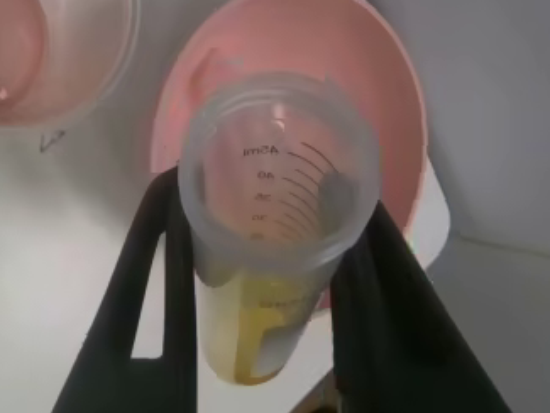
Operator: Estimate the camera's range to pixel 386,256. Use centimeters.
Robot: roughly 10.0 centimetres
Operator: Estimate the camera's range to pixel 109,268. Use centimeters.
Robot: roughly 27.5 centimetres
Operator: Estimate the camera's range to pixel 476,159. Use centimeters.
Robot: roughly 38.4 centimetres
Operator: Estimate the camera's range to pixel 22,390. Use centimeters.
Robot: roughly 25.7 centimetres
